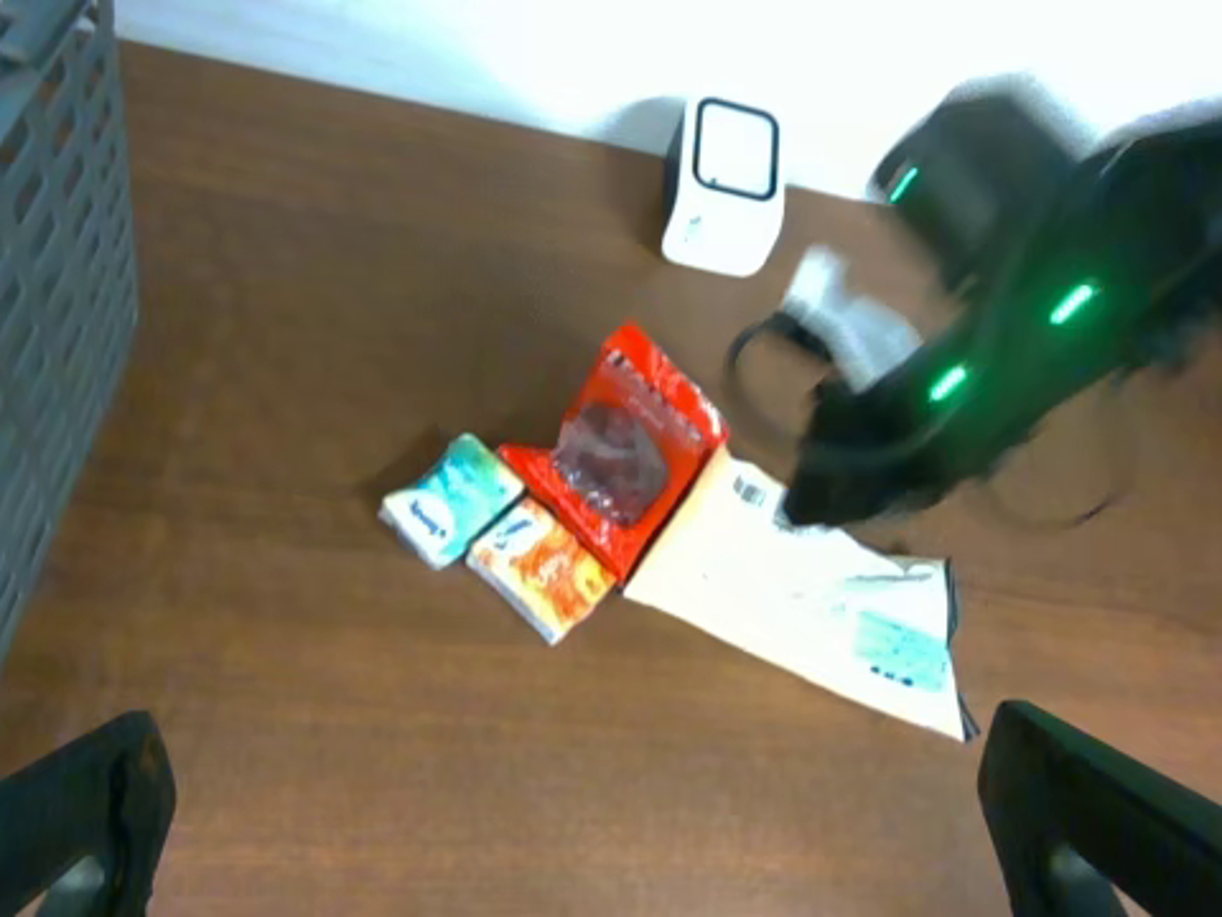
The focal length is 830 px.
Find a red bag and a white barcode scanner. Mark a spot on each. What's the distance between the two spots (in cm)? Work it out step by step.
Red bag: pixel (640, 436), depth ≈ 54.2 cm
White barcode scanner: pixel (724, 177), depth ≈ 65.3 cm
Offset across the image ≈ 22.1 cm
Depth offset = 65.3 - 54.2 = 11.1 cm
Distance = √(offset across the image² + depth offset²) = √(22.1² + 11.1²) = 24.7 cm
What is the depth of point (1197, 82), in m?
0.70
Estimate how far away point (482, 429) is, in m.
0.56
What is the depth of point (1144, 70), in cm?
68.8
